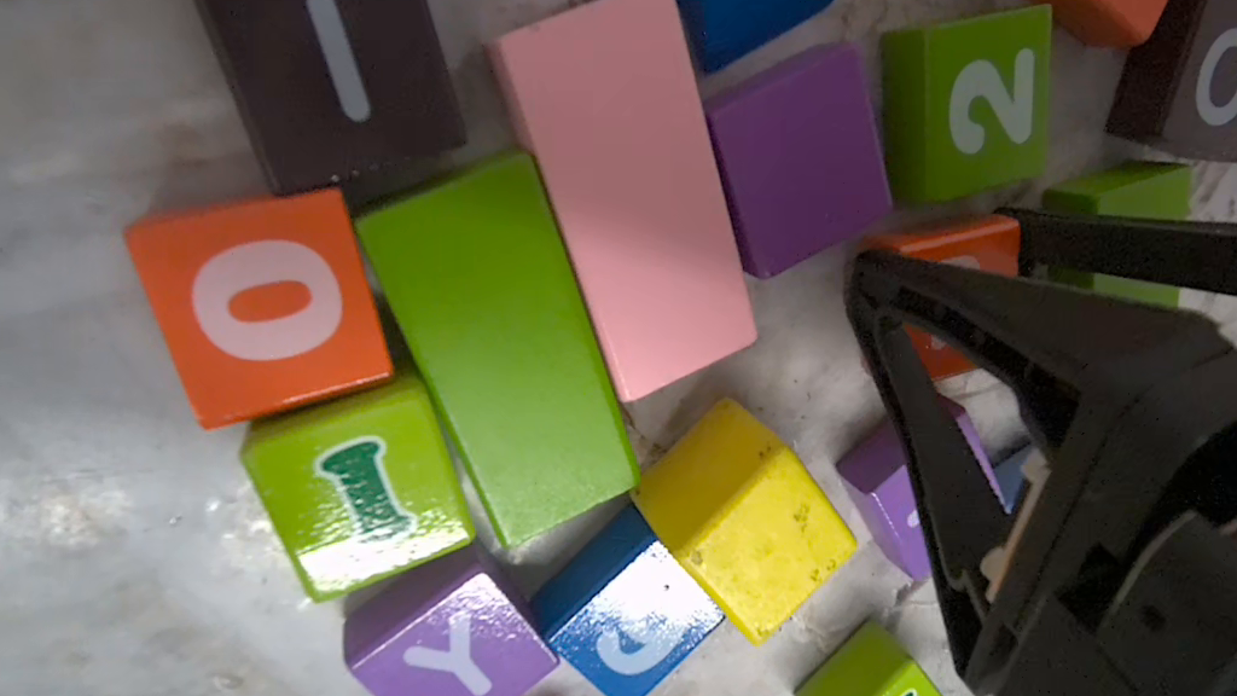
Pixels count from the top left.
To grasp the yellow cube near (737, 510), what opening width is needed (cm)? My estimate is 3.8 cm.
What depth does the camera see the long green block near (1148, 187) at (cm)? Roughly 17.8 cm.
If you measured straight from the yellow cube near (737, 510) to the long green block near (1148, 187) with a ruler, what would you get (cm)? It comes to 11.6 cm.
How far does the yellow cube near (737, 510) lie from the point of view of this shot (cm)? Its depth is about 14.8 cm.
